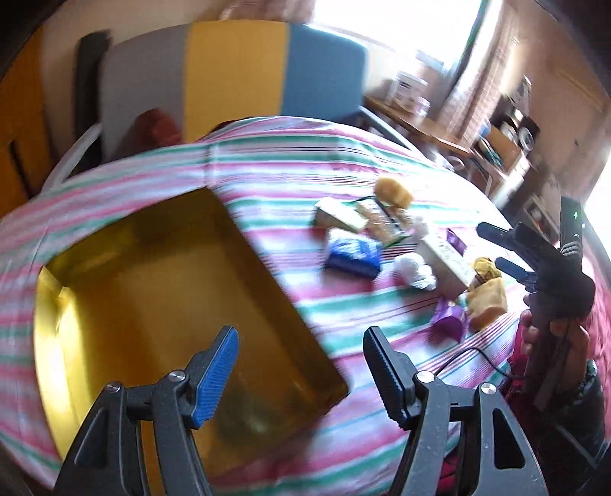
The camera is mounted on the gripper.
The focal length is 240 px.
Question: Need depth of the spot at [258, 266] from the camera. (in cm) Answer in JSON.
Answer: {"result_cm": 22.9}

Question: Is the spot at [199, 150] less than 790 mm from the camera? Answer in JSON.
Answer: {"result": true}

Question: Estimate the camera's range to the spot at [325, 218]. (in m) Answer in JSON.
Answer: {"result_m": 0.337}

